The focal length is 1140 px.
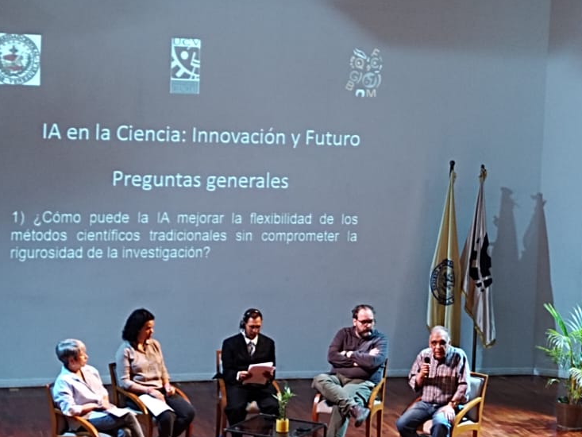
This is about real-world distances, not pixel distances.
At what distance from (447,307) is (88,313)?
10.0 ft

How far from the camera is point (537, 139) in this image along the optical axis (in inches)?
408

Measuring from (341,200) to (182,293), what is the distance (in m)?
1.61

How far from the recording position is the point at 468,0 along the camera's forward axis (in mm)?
10113

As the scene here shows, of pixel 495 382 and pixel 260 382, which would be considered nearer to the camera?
pixel 260 382

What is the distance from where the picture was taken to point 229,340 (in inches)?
310

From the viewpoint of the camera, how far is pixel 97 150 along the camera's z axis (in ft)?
30.9

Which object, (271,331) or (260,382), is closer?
(260,382)

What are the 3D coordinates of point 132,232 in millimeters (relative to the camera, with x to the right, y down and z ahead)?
(-1323, 115, 9513)

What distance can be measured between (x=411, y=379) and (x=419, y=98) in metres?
3.26

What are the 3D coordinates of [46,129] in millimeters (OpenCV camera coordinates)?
(-1992, -729, 9292)

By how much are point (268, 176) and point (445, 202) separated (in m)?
1.62

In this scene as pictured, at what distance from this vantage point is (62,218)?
9.37 metres

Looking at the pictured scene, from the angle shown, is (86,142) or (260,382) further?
(86,142)

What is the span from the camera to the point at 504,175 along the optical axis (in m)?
10.3

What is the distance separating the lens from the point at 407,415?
755 centimetres

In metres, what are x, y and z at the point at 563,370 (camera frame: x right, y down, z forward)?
(2.49, 1.39, 10.40)

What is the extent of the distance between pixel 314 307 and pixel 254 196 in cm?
112

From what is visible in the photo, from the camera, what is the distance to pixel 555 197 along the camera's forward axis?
10318 mm

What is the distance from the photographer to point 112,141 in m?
9.42

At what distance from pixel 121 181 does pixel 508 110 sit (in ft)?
11.6
